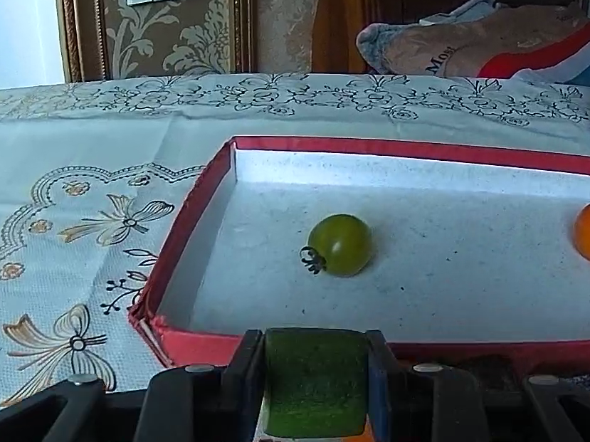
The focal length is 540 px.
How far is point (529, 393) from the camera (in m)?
0.089
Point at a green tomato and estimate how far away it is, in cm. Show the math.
Position in the image: (339, 244)
Edges: (307, 241), (372, 248)
Apparent size = sqrt((372 - 307)**2 + (248 - 241)**2) = 65 px
Actual size ~ 3.5 cm
Depth = focal length * actual size / apparent size = 540 * 3.5 / 65 = 29.1 cm
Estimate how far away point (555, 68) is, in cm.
122.2
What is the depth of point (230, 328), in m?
0.255
